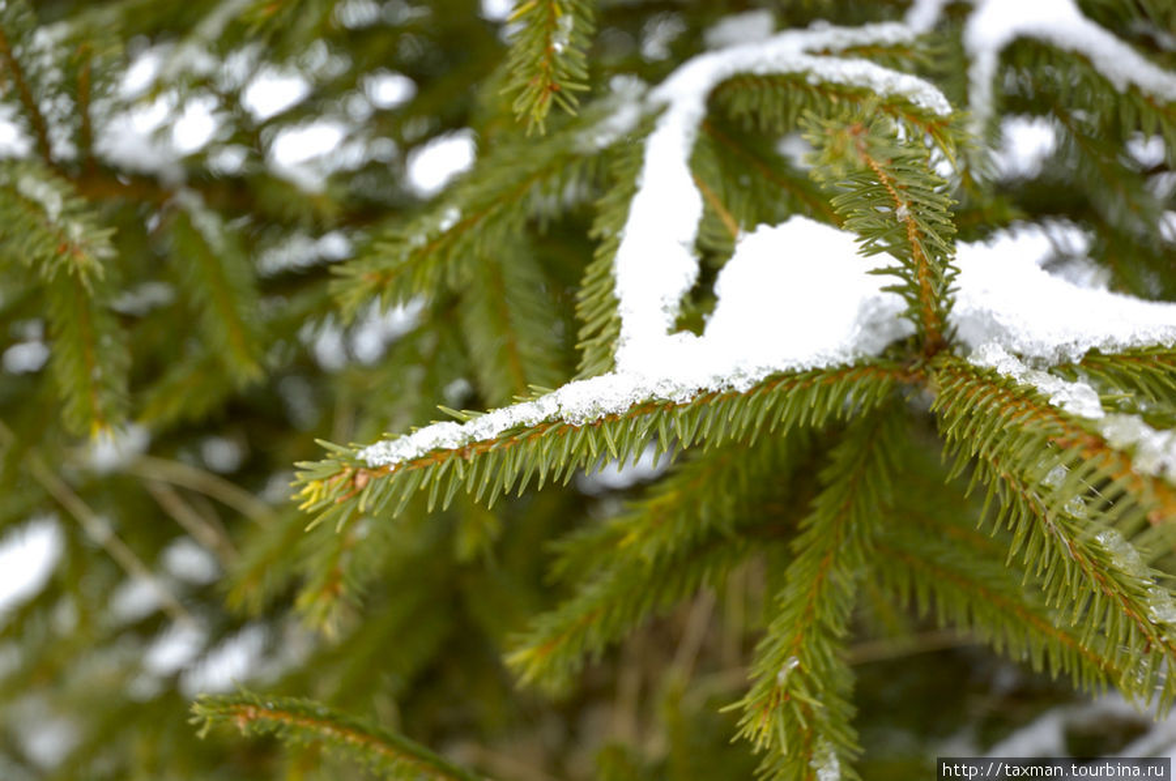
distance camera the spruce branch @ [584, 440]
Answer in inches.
10.0 in

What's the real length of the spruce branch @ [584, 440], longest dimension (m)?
0.150 m

